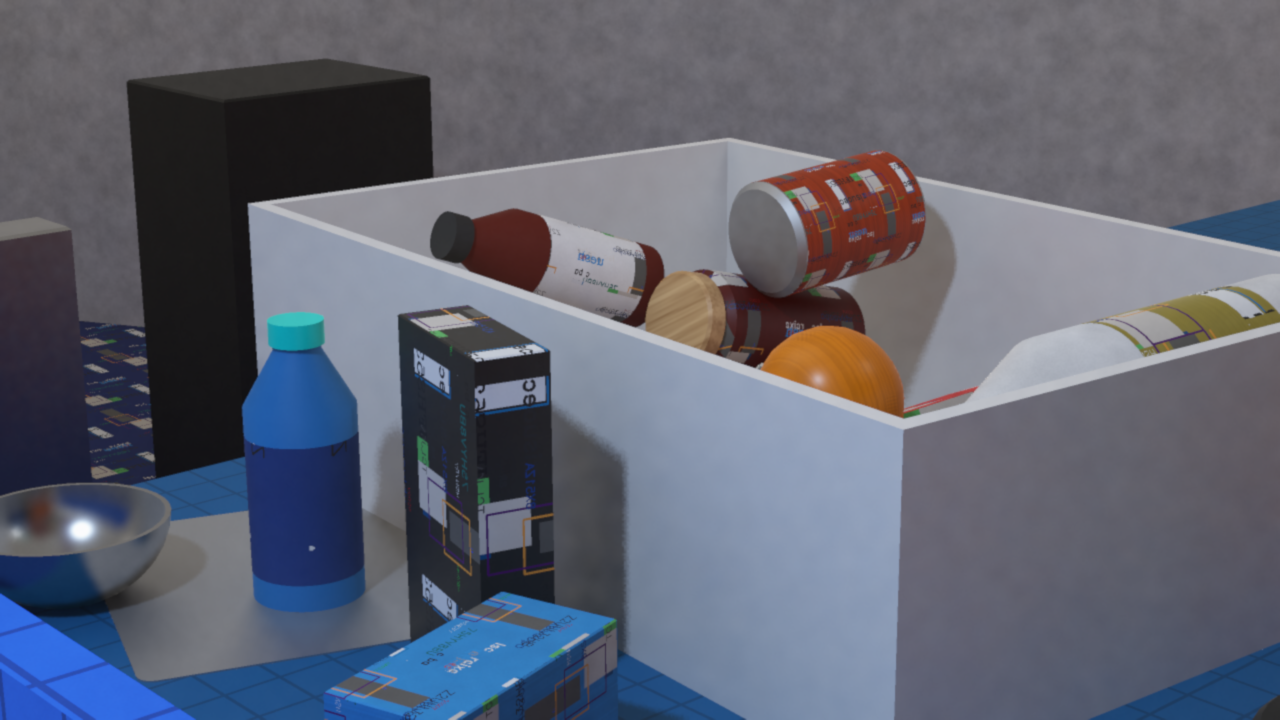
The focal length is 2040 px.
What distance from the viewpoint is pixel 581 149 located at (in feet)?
14.77

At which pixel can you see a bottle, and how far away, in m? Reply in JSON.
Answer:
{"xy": [303, 474], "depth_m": 1.074}

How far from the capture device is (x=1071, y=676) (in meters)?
0.95

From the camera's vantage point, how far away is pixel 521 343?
3.112ft

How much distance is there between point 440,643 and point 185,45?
410.1 cm

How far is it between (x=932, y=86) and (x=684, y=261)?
2781mm

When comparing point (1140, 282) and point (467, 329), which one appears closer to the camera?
point (467, 329)

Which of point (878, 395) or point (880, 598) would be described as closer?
point (880, 598)

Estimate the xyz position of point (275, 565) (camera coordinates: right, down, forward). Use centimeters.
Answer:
(-19.5, 11.0, 109.1)

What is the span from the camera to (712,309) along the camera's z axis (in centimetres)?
126.0

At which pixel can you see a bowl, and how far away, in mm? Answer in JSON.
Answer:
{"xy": [73, 530], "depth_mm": 1163}

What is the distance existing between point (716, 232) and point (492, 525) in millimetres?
629

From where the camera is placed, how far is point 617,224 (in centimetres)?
147.9

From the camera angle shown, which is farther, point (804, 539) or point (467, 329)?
point (467, 329)

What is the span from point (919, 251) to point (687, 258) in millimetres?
212

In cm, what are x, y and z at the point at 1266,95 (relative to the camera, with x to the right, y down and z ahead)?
(122.6, -51.8, 398.5)

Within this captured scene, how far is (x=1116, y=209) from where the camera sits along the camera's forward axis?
4141mm

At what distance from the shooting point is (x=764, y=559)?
937mm

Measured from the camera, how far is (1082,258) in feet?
4.15
